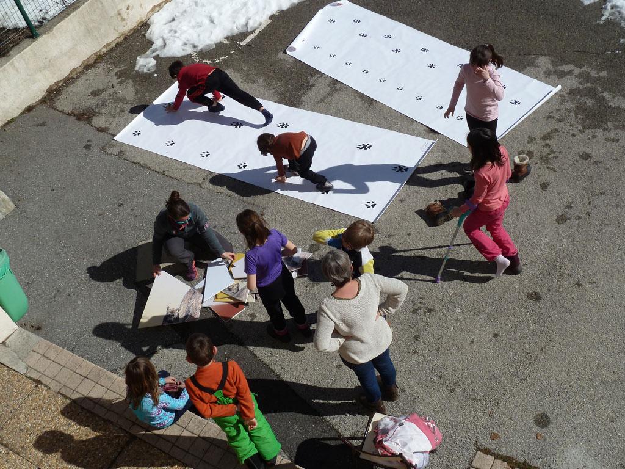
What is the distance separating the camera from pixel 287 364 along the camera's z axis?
4484 mm

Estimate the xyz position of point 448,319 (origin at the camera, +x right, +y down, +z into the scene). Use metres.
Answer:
(1.23, 0.76, 4.64)

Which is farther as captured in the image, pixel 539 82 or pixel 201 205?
pixel 539 82

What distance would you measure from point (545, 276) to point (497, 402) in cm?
142

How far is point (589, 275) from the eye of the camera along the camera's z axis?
4.86 m

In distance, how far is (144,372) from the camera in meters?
3.20

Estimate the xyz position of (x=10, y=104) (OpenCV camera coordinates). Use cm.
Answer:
(-417, -179, 711)

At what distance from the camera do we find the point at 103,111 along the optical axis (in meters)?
7.23

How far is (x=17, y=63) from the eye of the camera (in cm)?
705

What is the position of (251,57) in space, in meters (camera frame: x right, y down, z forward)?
(-0.94, -2.72, 7.87)

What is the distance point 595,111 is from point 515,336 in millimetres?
3582

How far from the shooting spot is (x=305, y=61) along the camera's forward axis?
7.63 metres

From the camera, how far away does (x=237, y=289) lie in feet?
16.2

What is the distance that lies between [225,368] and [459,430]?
1984 millimetres

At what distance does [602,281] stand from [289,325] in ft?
9.68

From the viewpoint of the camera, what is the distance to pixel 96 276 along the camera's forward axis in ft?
17.4

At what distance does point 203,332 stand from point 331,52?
16.0 feet

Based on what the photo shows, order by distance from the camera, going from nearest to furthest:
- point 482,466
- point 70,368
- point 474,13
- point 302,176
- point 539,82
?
point 482,466 < point 70,368 < point 302,176 < point 539,82 < point 474,13

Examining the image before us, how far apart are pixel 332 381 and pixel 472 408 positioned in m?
1.13

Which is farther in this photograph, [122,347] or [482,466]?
[122,347]

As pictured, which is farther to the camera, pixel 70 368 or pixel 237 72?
pixel 237 72

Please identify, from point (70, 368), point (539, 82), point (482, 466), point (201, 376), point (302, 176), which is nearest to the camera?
point (201, 376)

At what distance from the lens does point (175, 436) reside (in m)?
4.02
